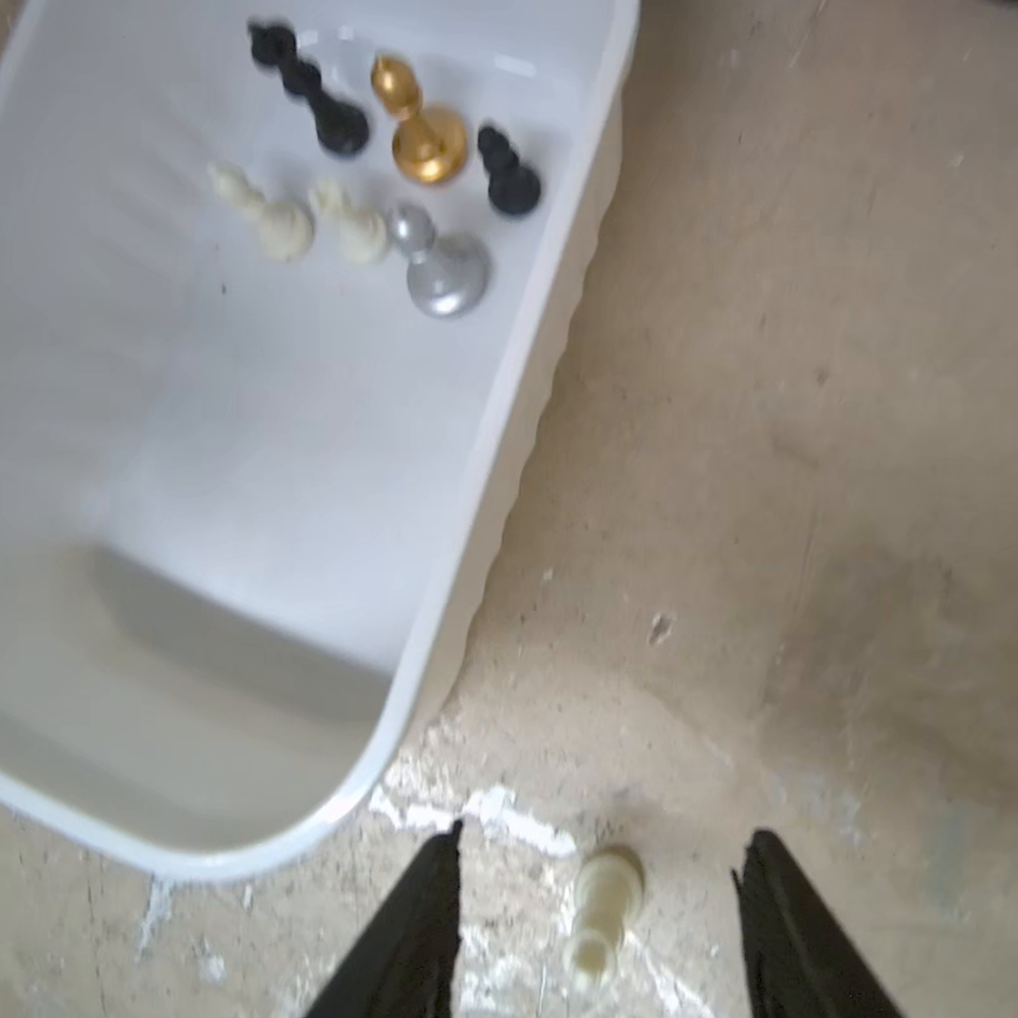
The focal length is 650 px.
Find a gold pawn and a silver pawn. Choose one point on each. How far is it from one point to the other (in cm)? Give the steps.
Gold pawn: at (431, 130), depth ~ 20.9 cm
Silver pawn: at (450, 266), depth ~ 20.7 cm
Offset across the image ~ 4.2 cm
Depth offset = 20.9 - 20.7 = 0.2 cm
Distance = sqrt(offset across the image**2 + depth offset**2) = sqrt(4.2**2 + 0.2**2) = 4.2 cm
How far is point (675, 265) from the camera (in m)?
0.210
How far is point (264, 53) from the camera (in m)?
0.188
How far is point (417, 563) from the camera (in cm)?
20.6
